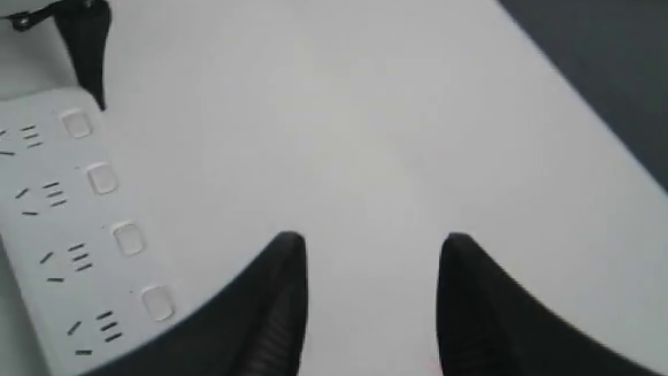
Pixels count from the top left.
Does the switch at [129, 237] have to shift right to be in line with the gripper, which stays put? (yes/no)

Yes.

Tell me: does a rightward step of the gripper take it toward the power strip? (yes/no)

No.

